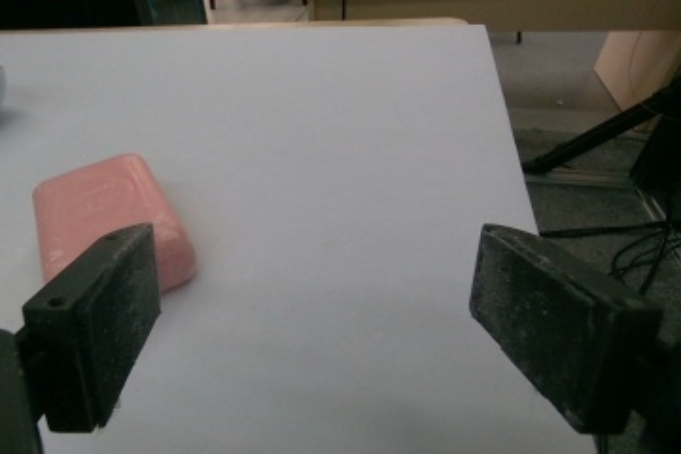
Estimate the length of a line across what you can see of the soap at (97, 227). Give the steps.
True size ≈ 5.4 cm
Opposite edges: (37, 236), (178, 217)
Size in the image = √((178 - 37)² + (236 - 217)²) = 142 px
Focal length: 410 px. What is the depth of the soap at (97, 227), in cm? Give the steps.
Depth = focal length · true size / size in the image = 410 · 5.4 / 142 = 15.6 cm
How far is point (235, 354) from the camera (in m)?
0.138
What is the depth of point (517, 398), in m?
0.116
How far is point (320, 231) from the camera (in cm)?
17.9
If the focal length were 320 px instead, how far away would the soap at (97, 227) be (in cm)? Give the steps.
Depth = focal length · true size / size in the image = 320 · 5.4 / 142 = 12.2 cm
